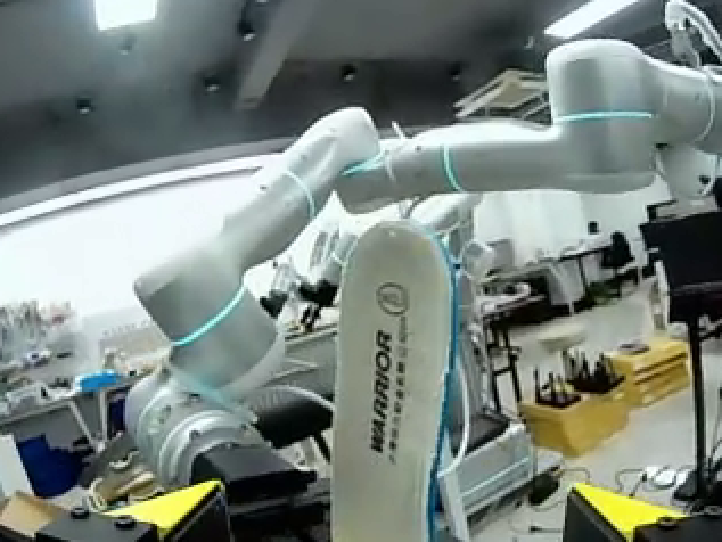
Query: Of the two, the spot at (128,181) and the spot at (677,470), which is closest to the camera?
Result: the spot at (677,470)
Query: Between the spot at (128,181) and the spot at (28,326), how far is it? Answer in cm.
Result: 175 cm
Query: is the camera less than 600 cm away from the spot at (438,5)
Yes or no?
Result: yes
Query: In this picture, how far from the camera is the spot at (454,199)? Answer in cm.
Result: 148 cm
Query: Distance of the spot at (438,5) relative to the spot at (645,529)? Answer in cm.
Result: 460 cm
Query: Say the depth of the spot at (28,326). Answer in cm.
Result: 393 cm
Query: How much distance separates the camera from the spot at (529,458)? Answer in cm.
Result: 179 cm
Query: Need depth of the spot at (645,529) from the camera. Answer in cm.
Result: 6 cm
